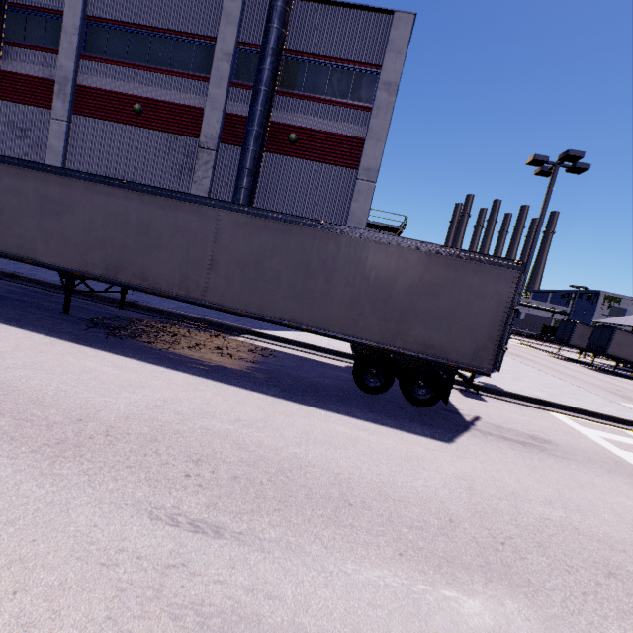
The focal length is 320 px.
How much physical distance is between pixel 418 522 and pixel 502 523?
126 cm

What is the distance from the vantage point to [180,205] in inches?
331

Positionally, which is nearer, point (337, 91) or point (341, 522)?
point (341, 522)

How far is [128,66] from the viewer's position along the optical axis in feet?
52.1

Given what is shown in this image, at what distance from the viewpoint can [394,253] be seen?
781 cm

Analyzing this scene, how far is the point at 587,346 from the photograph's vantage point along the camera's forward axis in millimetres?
33656

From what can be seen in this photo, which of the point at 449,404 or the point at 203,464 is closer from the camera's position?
the point at 203,464

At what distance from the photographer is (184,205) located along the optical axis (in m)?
8.40

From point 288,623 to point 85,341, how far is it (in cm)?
735

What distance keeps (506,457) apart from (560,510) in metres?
1.47

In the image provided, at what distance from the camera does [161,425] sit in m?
4.57

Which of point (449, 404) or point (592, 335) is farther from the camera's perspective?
point (592, 335)

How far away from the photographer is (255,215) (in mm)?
8164

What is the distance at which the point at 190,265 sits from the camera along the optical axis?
852cm

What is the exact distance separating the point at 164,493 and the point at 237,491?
30.1 inches

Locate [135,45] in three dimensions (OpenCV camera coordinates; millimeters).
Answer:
(-9103, -13618, 15875)

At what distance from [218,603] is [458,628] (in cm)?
196

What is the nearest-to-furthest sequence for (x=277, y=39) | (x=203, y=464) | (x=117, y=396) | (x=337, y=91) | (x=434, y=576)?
(x=434, y=576), (x=203, y=464), (x=117, y=396), (x=277, y=39), (x=337, y=91)

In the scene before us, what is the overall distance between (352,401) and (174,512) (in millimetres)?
4798

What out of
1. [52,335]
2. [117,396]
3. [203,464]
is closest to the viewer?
[203,464]

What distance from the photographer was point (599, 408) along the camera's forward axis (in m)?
11.5

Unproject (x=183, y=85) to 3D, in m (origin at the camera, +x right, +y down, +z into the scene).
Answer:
(-6.60, -11.45, 15.70)

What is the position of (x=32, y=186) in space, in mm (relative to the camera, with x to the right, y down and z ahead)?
(-8023, -3670, 8930)
